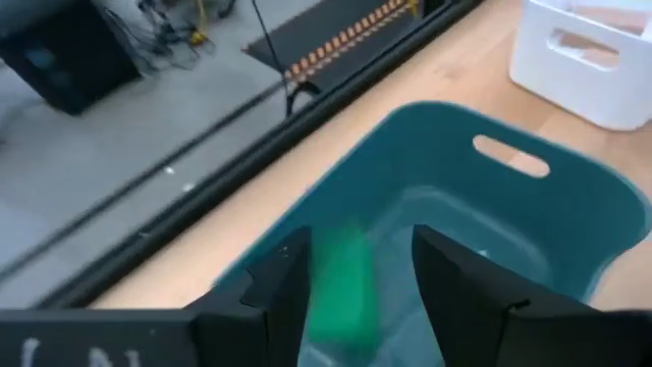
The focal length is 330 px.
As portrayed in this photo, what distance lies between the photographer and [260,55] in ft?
6.42

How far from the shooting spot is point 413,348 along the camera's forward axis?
0.20 metres

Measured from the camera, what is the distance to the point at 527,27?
0.28m

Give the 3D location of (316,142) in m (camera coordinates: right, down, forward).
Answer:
(-0.012, -0.042, 0.316)

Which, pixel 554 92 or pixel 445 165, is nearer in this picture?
pixel 445 165

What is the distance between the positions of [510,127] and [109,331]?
211mm

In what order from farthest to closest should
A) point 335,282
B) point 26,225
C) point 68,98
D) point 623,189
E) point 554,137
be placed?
point 68,98 → point 26,225 → point 554,137 → point 335,282 → point 623,189

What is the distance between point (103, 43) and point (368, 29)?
150.5cm

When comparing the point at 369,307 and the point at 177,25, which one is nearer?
the point at 369,307

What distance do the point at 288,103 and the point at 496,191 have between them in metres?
1.11

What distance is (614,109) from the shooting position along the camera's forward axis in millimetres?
265

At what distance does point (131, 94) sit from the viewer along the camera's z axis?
6.370 ft

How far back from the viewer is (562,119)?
289mm

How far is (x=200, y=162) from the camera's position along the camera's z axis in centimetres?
151.9

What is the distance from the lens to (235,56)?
6.576 feet

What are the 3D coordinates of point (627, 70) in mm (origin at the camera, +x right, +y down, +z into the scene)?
(219, -85, 240)

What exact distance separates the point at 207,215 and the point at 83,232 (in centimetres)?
145.0

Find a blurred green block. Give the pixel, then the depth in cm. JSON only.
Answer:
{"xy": [338, 285], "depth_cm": 21.0}
